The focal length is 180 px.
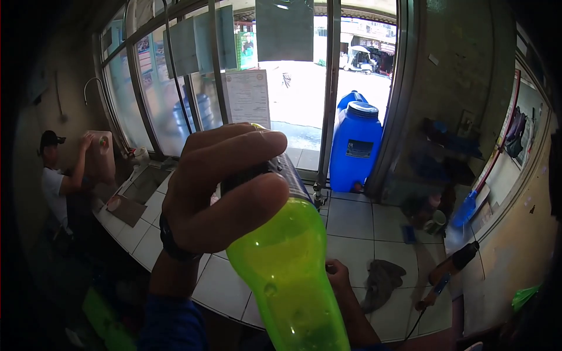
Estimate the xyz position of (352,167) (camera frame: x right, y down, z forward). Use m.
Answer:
(0.265, -0.029, 0.725)

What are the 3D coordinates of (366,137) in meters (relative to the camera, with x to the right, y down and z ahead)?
(0.285, -0.137, 0.612)

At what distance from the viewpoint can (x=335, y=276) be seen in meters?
0.476

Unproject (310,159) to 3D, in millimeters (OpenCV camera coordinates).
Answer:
(123, -92, 1065)

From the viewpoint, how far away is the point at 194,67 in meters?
0.603

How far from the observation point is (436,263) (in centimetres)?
48.6

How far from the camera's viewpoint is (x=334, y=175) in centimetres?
79.6

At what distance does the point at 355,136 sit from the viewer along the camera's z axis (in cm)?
61.2

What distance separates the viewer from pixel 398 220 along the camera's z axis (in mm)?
688

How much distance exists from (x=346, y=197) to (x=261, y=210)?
2.718 feet

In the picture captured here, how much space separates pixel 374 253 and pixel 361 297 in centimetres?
18.4

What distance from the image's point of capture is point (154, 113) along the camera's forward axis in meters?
1.427

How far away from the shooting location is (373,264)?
0.521m

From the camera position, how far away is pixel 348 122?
60.7 centimetres
